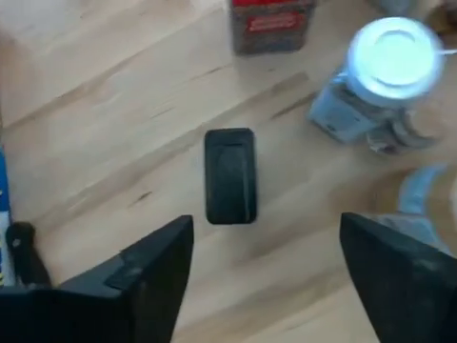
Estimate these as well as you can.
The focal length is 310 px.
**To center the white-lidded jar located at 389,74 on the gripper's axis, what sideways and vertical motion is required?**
68 mm right, then 50 mm up.

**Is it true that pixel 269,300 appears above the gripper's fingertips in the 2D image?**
No.

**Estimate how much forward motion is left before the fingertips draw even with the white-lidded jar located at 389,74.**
67 mm.

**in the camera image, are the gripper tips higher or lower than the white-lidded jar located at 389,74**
Lower.

